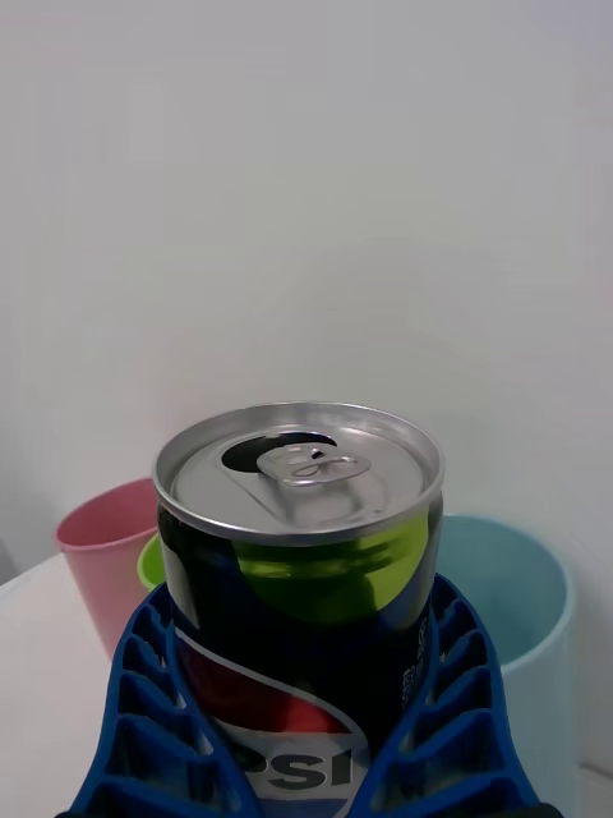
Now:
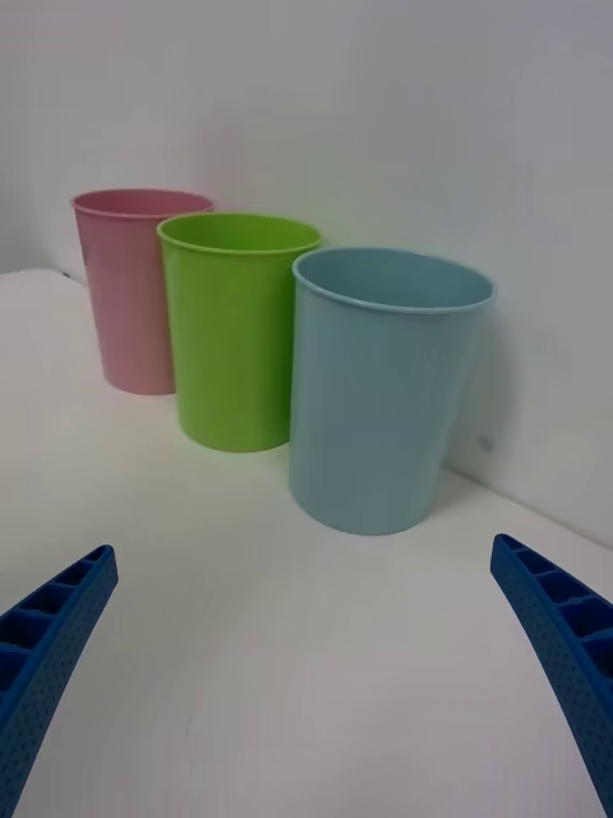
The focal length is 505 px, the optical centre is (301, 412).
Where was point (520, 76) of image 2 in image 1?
[497, 317]
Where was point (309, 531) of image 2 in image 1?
out of view
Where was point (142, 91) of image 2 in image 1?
[118, 390]
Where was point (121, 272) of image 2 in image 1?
[117, 607]
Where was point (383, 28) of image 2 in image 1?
[328, 300]
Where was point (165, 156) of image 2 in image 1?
[152, 444]
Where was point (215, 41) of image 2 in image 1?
[170, 339]
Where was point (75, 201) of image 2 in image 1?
[61, 532]
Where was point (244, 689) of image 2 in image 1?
out of view
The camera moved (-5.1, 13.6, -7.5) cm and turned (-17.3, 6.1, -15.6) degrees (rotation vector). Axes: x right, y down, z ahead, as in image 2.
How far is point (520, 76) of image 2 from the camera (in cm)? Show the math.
Match in image 1: (497, 317)
Lens distortion: too large to triangulate
Depth ≈ 38.1 cm
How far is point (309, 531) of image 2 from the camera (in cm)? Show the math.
Match in image 1: out of view, so can't triangulate
Depth ≈ 45.9 cm
